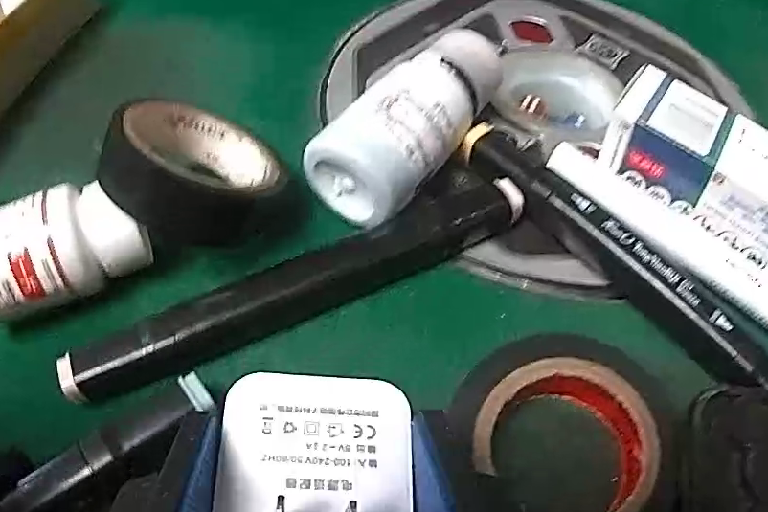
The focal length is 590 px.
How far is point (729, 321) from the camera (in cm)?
13.7
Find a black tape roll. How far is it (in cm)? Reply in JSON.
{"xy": [182, 170], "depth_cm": 15.5}
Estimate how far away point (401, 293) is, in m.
0.173
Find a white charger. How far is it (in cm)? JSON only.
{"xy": [315, 473], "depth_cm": 11.3}
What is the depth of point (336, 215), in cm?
19.3
